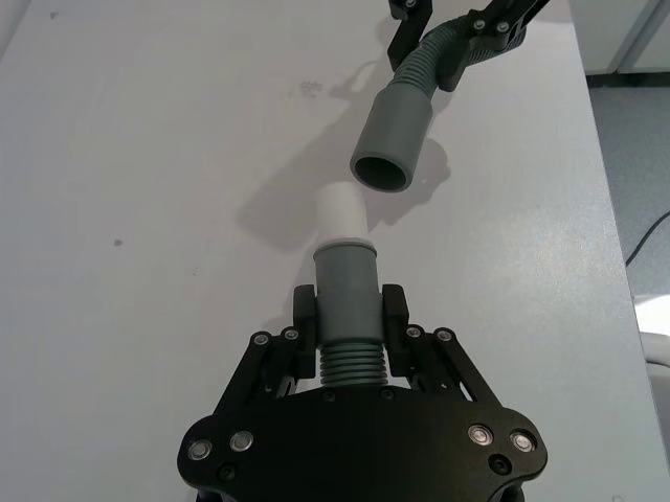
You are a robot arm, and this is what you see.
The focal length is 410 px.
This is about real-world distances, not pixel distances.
The segment joining the spot at (531,209) and the spot at (321,278) has a length of 17.8 centimeters.
With the spot at (72,373) set to zero depth, the spot at (246,45) sits at 14.8 centimeters.
Behind the spot at (321,278), at a greater camera distance, sits the spot at (201,198), by 12.4 centimeters.
The spot at (382,431) is at a depth of 9.9 centimeters.
The spot at (550,356) sits 22.3 centimeters from the camera.
The spot at (531,209) lies at roughly 26.4 centimeters from the camera.
